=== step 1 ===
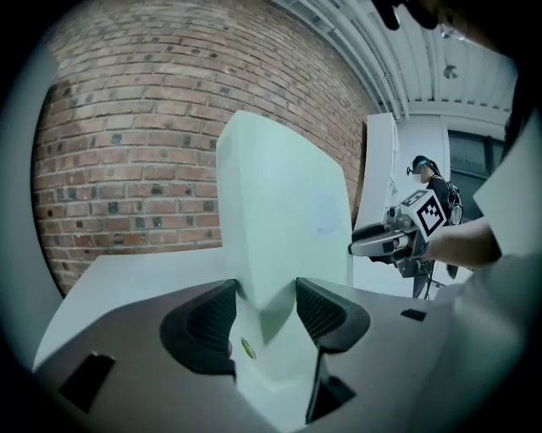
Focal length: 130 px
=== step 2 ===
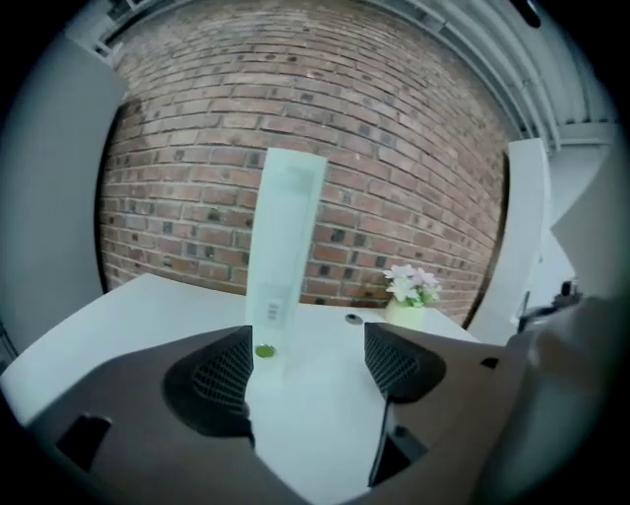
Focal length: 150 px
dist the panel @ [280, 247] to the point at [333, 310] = 0.379 meters.
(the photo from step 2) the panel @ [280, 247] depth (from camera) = 0.147 meters.
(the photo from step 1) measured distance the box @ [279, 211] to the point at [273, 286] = 0.068 meters.
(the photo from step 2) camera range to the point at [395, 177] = 0.431 meters.
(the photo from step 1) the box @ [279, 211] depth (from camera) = 0.116 meters.
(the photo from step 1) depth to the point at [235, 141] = 0.105 meters.
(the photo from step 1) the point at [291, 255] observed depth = 0.119 meters.
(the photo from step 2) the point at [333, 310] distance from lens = 0.457 meters.
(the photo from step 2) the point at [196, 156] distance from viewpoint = 0.337 meters.
